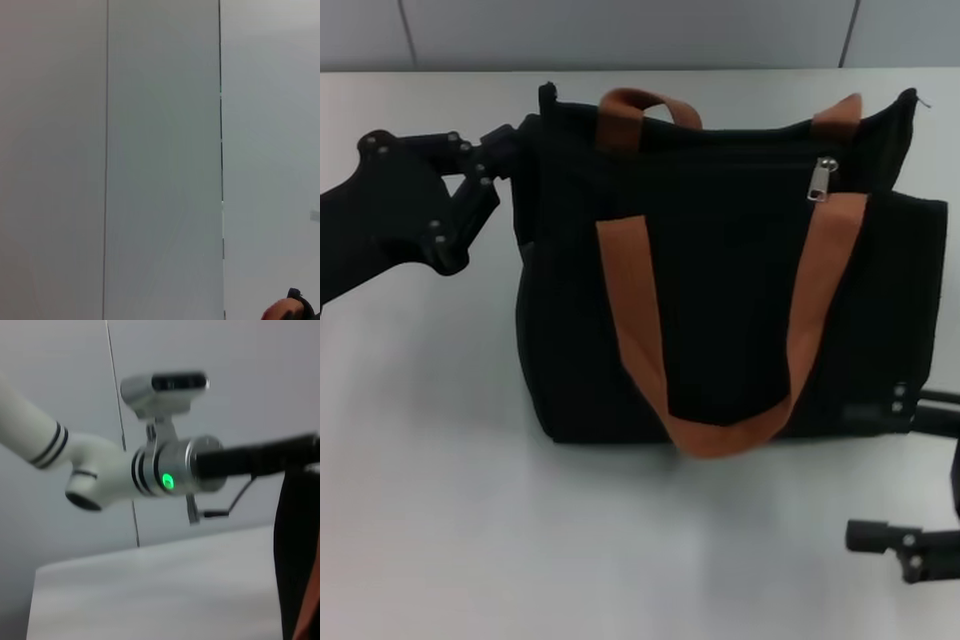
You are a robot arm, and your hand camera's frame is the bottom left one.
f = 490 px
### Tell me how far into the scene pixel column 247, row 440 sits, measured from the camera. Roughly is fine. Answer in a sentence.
The distance from the camera to pixel column 247, row 440 is 94 cm.

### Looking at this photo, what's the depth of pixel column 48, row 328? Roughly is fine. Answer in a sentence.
In this image, the depth of pixel column 48, row 328 is roughly 83 cm.

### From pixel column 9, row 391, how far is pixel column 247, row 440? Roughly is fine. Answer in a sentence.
The real-world distance between pixel column 9, row 391 and pixel column 247, row 440 is approximately 54 cm.

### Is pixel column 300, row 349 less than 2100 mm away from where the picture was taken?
Yes.

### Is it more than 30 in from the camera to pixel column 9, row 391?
No.

